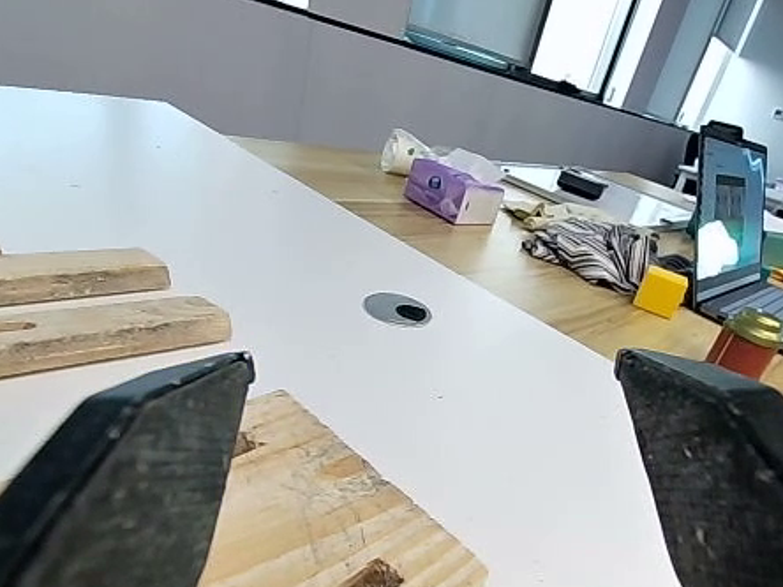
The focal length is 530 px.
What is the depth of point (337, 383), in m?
0.334
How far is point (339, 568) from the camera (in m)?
0.187
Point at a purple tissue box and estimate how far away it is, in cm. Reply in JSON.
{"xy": [438, 189], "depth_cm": 79.5}
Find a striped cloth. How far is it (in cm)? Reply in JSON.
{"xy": [605, 252], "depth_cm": 71.7}
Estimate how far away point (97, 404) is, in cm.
6.7
